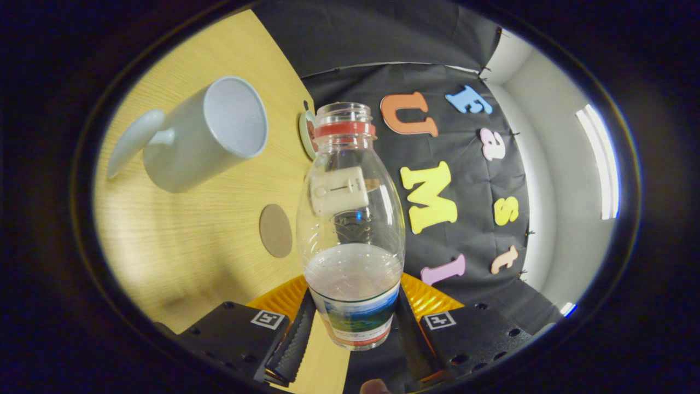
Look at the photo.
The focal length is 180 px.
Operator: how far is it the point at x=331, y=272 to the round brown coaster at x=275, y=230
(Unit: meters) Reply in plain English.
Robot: A string stretched from the point at x=331, y=272 to the round brown coaster at x=275, y=230 would measure 0.271 m.
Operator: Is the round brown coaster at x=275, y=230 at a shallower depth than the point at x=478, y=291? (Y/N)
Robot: Y
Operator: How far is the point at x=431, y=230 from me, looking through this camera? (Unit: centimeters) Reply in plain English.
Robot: From the lens, the point at x=431, y=230 is about 85.2 cm away.
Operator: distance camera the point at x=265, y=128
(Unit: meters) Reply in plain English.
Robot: The estimated depth of the point at x=265, y=128 from the camera is 0.125 m.
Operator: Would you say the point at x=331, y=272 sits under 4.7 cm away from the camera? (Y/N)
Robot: N
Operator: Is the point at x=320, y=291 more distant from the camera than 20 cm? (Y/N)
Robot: N
